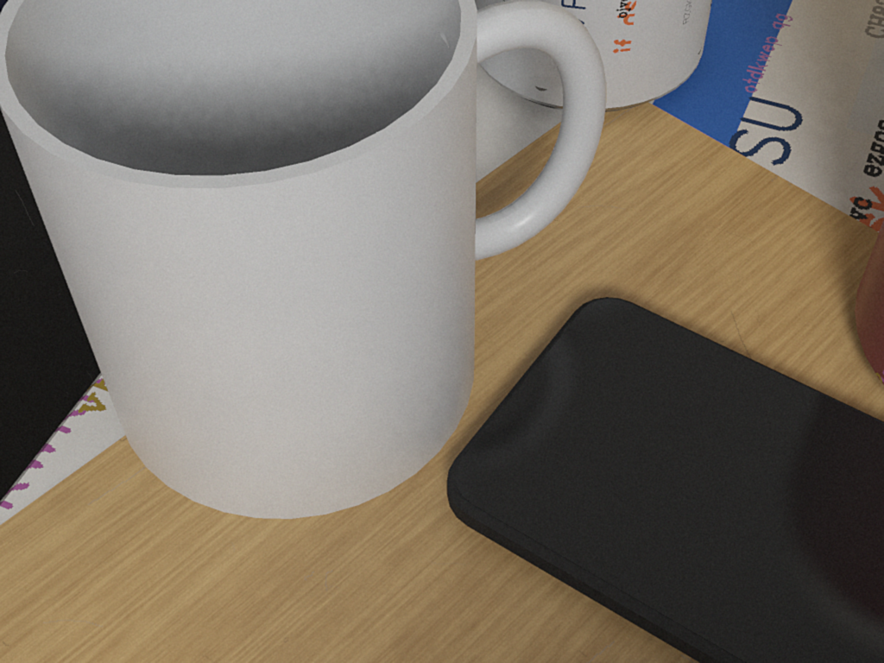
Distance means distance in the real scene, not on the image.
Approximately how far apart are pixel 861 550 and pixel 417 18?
14.8 cm

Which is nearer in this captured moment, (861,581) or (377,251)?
(377,251)

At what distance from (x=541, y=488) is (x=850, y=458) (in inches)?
2.80

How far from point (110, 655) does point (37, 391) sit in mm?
693

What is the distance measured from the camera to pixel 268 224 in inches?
8.01

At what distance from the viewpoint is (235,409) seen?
243mm

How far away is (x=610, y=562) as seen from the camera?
10.14 inches

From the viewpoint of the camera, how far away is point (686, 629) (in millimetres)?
248

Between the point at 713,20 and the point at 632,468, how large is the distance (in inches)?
7.32

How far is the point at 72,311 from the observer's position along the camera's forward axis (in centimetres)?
91.6

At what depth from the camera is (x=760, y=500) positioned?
0.876 feet

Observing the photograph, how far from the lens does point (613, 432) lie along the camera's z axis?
0.917ft

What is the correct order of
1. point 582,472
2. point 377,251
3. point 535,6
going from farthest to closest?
1. point 582,472
2. point 535,6
3. point 377,251

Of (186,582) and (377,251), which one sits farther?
(186,582)

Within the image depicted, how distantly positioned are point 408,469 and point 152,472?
0.200ft

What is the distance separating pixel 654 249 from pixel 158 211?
16.5 cm

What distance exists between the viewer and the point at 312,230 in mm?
207

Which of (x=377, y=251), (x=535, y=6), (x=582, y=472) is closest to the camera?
(x=377, y=251)

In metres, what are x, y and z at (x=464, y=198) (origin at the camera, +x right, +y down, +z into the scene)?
(0.004, -0.026, 0.239)

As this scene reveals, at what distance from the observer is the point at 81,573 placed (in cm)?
26.7

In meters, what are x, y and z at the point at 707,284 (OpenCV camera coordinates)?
(0.071, -0.013, 0.319)

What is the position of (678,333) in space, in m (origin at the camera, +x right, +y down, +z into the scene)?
(0.059, 0.001, 0.298)

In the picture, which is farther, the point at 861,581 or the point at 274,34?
the point at 274,34
